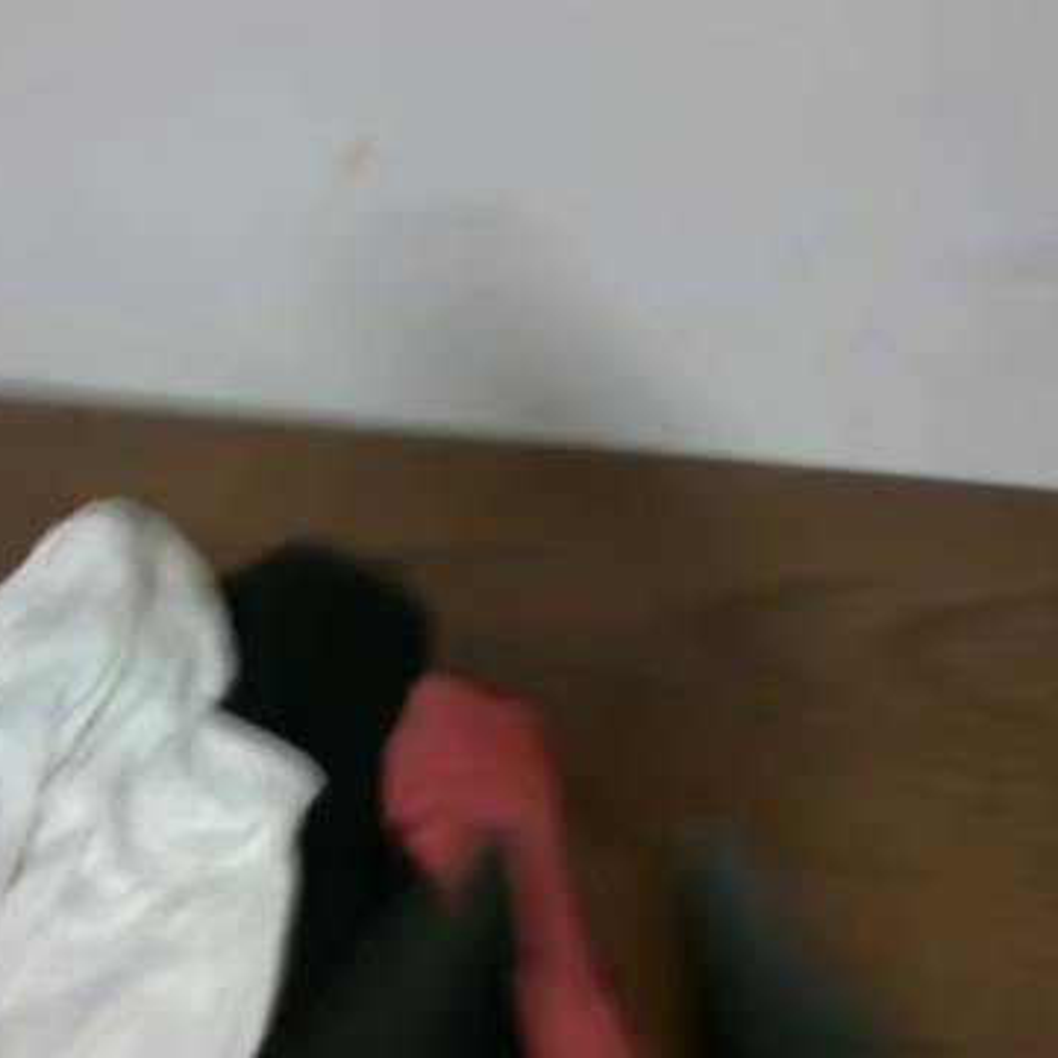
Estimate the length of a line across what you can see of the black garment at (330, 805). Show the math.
Actual size ≈ 18.2 cm
Edges: (324, 547), (335, 976)
Size in pixels = √((335 − 324)² + (976 − 547)²) = 429 px
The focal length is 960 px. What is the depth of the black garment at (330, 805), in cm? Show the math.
Depth = focal length × actual size ÷ size in pixels = 960 × 18.2 ÷ 429 = 40.7 cm
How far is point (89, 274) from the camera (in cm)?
45.2
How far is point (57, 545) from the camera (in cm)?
44.9
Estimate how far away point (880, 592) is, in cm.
46.9
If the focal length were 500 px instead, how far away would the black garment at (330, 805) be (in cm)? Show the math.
Depth = focal length × actual size ÷ size in pixels = 500 × 18.2 ÷ 429 = 21.2 cm
